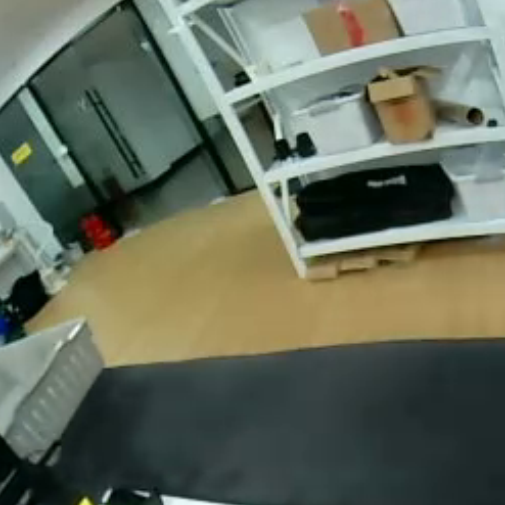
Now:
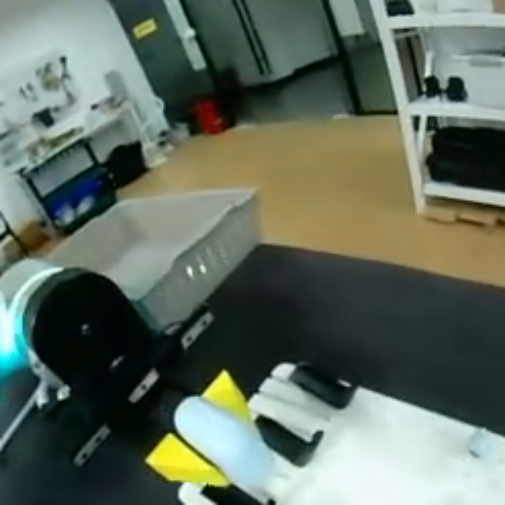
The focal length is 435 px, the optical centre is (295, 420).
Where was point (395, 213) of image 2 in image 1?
[281, 284]
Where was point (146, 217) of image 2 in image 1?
[12, 363]
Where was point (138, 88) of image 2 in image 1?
[25, 217]
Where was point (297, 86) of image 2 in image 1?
[174, 181]
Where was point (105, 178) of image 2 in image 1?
[11, 314]
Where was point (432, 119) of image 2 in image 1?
[293, 181]
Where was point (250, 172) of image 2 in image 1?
[141, 279]
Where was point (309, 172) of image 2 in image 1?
[195, 266]
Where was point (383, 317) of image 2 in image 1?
[196, 417]
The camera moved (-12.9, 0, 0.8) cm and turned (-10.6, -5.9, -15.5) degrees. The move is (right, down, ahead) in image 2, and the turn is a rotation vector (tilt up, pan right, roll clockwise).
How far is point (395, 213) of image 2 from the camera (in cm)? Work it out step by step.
Same point in image 1: (281, 284)
Lens distortion: too large to triangulate
Depth: about 194.9 cm
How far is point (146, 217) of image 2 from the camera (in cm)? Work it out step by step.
Same point in image 1: (12, 363)
Lens distortion: too large to triangulate
Depth: about 67.9 cm
